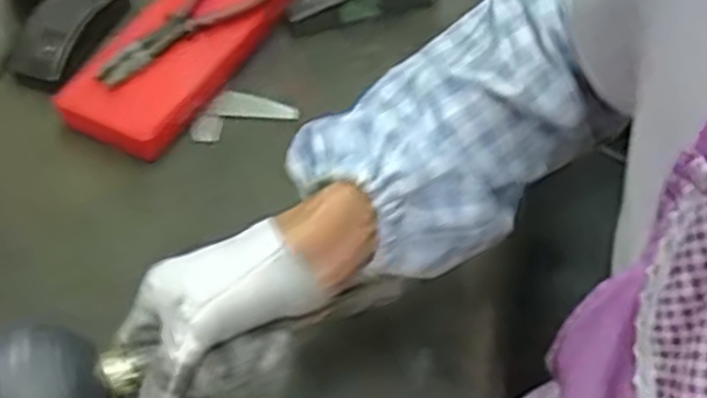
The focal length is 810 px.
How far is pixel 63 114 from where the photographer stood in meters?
0.662

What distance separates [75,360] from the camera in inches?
14.31

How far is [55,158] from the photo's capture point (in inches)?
26.11

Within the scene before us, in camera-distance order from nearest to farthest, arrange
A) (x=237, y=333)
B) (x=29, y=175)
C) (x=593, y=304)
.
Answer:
1. (x=593, y=304)
2. (x=237, y=333)
3. (x=29, y=175)

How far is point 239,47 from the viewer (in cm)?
72.7

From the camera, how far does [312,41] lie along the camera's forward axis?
2.498 ft

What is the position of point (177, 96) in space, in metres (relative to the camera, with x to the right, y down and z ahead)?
(-0.148, -0.084, 0.679)

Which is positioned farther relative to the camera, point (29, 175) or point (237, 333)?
point (29, 175)

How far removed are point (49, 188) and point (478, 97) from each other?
36.4cm

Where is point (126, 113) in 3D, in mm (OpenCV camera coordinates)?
(-188, -69, 663)

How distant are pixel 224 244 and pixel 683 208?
0.221 m

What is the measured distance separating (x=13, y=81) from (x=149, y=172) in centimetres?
16.4

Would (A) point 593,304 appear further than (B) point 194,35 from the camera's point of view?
No

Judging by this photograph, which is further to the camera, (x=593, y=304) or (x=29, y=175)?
(x=29, y=175)

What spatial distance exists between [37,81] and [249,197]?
222 mm

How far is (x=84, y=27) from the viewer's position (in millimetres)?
722

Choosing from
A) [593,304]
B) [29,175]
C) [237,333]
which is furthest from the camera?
[29,175]

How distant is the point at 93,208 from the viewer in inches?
24.99

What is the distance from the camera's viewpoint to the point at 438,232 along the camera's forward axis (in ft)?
1.466

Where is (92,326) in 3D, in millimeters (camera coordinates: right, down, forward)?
(-190, 92, 565)

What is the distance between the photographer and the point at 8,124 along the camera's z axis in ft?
2.242

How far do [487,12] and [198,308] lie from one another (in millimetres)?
260

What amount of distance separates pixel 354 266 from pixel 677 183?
7.19 inches
